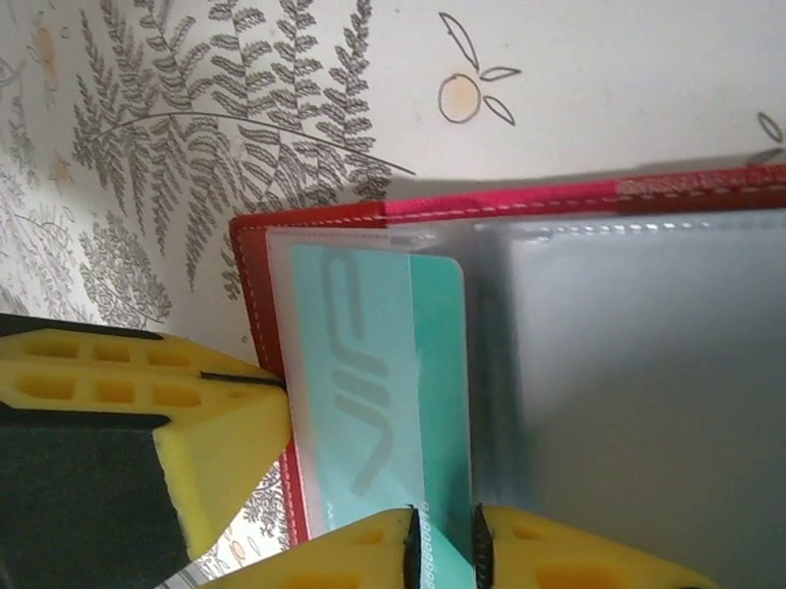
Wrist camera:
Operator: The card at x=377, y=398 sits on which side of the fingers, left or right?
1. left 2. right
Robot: 1
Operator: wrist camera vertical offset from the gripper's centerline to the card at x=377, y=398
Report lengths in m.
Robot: Up: 0.012 m.
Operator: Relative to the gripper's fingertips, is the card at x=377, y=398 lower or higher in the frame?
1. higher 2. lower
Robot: 1
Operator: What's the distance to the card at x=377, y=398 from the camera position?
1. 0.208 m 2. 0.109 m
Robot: 2
